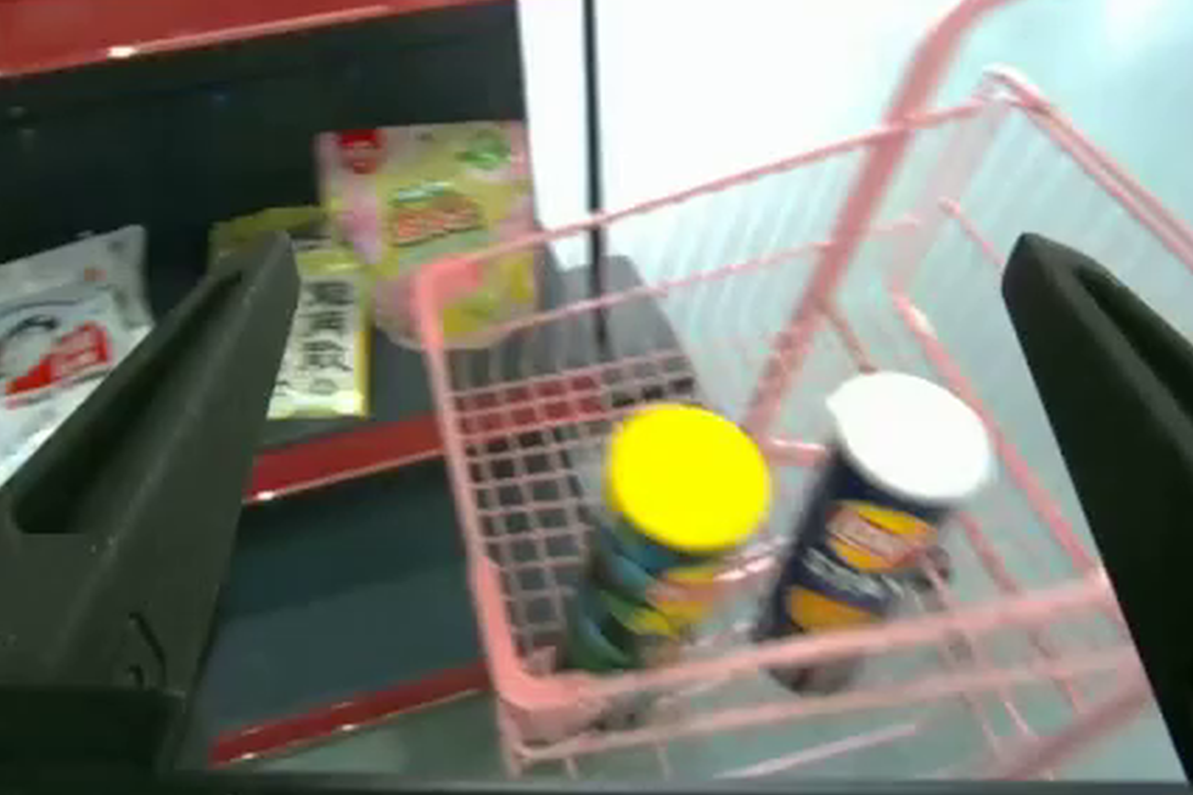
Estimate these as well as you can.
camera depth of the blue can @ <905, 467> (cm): 40.0
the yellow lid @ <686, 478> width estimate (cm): 7.0
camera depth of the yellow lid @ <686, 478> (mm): 387
